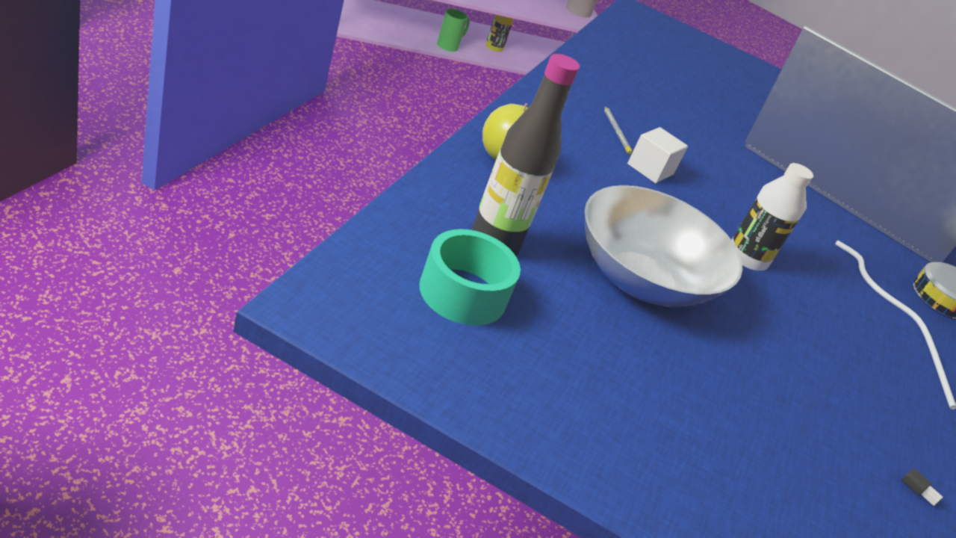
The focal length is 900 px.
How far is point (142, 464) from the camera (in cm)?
139.4
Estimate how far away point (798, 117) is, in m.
1.322
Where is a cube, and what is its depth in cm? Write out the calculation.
Pixel: (657, 155)
Opposite edges: (644, 174), (670, 134)
Size in pixels = √((670 − 644)² + (174 − 134)²) = 48 px
True size ≈ 6.5 cm
Depth = focal length × true size ÷ size in pixels = 900 × 6.5 ÷ 48 = 121.9 cm
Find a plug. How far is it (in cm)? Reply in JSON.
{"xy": [921, 486], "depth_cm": 89.3}
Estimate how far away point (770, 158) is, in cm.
138.2
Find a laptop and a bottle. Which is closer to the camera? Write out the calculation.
Laptop: at (865, 143), depth ≈ 127.3 cm
Bottle: at (526, 159), depth ≈ 91.4 cm
Comparison: 91.4 < 127.3
Answer: bottle
